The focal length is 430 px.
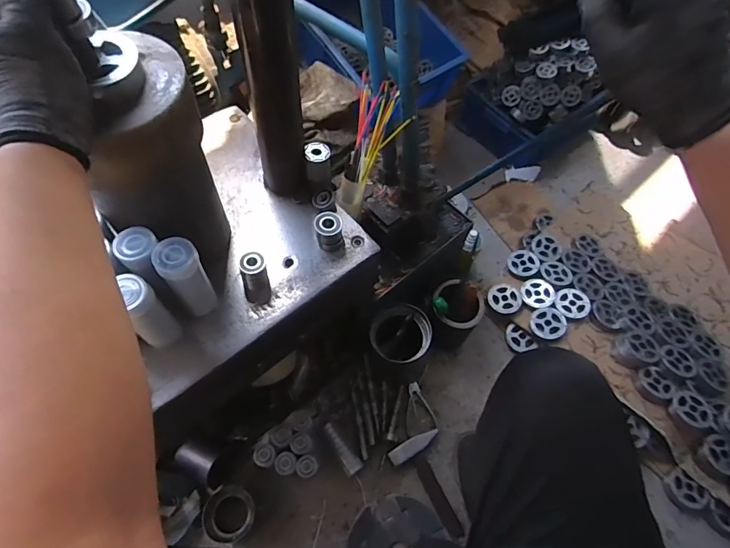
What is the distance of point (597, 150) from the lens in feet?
4.55

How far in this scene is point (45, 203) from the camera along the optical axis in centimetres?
27.1

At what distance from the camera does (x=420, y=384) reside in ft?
3.19

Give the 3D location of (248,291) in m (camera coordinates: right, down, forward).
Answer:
(-0.156, 0.024, 0.575)

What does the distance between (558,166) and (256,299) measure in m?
1.14

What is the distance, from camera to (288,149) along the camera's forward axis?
592 millimetres

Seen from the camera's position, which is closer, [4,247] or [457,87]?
[4,247]

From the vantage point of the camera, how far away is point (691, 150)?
1.124 ft

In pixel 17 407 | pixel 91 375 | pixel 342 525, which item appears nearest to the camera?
pixel 17 407

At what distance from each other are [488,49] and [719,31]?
122.9 centimetres

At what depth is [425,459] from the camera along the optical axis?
0.89 meters

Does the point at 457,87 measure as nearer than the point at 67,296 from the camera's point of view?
No

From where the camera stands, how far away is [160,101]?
15.15 inches

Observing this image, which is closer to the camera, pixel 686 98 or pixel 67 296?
pixel 67 296

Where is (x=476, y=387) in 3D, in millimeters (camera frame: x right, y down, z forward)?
(257, 263, 996)

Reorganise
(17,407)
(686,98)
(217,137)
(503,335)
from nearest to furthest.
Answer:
(17,407) → (686,98) → (217,137) → (503,335)

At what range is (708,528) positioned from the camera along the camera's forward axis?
857mm

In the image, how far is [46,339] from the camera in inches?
8.89

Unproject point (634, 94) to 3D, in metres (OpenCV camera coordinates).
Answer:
(0.212, -0.141, 0.339)

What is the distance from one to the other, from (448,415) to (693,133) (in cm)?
75.0

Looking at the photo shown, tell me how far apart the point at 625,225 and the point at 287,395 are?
1.02m

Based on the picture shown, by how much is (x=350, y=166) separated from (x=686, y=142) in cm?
45.6

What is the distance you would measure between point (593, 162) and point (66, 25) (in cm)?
142.5
